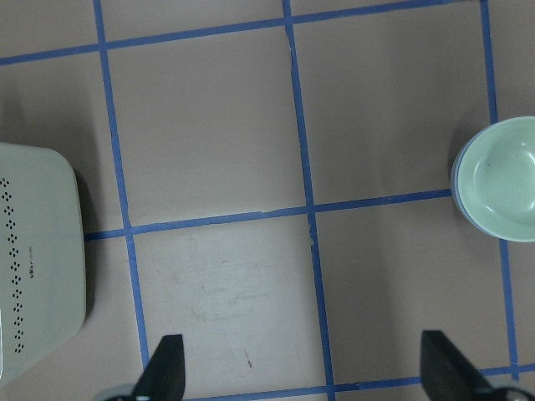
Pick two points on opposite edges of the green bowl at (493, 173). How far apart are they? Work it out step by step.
Real span: about 12.7 cm
Edge pixels: (493, 124), (493, 236)
Span in pixels = 236 - 124 = 112 px
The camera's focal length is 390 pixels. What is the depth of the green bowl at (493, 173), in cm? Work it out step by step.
Distance from the camera = focal length * real span / span in pixels = 390 * 12.7 / 112 = 44.2 cm
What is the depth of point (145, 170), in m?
0.498
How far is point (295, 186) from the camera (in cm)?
49.6
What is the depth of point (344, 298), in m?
0.510
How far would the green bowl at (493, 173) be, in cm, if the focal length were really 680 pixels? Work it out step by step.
Distance from the camera = focal length * real span / span in pixels = 680 * 12.7 / 112 = 77.1 cm
